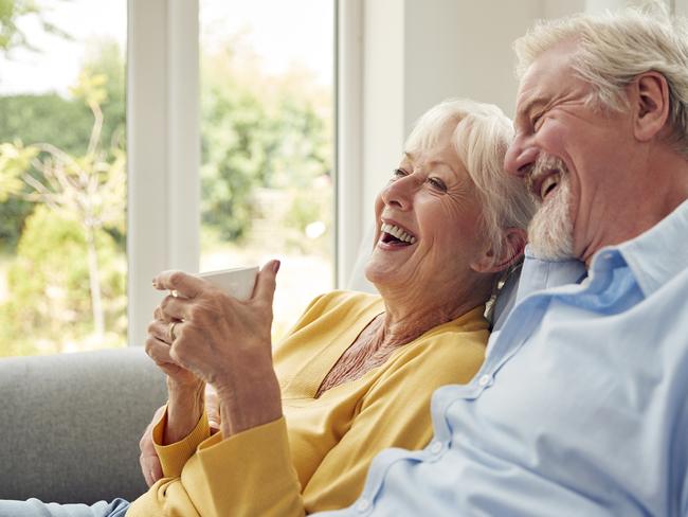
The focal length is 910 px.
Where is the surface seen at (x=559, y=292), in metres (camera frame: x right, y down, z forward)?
(0.30, 0.05, 1.27)

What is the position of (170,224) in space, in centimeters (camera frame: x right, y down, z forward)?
(-53, -11, 279)

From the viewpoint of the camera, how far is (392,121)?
2.85 meters

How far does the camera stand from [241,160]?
293 centimetres

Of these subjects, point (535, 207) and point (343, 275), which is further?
point (343, 275)

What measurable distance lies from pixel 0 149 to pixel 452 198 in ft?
5.09

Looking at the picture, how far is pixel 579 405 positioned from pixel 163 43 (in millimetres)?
2000

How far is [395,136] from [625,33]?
1413 millimetres

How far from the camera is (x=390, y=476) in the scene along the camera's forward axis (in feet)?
4.16

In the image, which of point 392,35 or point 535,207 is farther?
point 392,35

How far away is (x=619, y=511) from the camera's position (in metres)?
1.08

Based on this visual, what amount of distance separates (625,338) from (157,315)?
73cm

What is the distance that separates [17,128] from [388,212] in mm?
1415

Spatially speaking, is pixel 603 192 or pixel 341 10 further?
pixel 341 10

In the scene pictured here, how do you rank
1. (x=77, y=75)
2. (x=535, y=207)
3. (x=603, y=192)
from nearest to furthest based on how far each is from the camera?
(x=603, y=192), (x=535, y=207), (x=77, y=75)

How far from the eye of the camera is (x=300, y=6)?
2.99 metres

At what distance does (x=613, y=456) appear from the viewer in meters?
1.07

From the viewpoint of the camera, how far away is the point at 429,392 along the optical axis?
1401 mm

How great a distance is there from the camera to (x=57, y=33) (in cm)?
264

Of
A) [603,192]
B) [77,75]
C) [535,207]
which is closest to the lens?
[603,192]

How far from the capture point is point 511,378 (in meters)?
1.25

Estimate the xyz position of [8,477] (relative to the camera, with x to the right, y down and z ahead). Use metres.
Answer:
(-0.72, 0.47, 1.95)

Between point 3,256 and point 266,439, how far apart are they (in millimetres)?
1588
